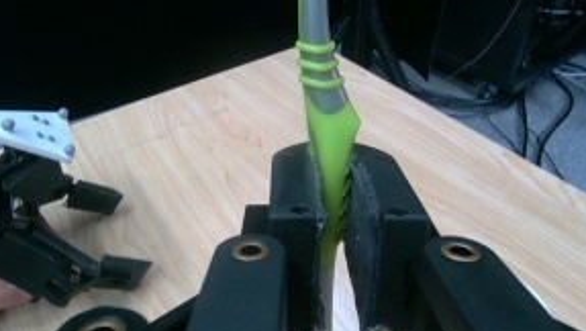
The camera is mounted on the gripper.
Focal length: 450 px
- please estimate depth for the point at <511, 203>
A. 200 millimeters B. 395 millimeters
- B
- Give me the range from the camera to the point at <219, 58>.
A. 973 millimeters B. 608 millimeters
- A
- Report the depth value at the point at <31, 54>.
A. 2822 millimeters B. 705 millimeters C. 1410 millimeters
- B
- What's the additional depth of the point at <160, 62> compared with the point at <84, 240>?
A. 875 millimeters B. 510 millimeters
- B
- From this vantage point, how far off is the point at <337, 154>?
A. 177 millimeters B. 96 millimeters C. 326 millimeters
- B
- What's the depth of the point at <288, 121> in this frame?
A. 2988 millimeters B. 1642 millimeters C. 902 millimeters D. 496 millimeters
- D
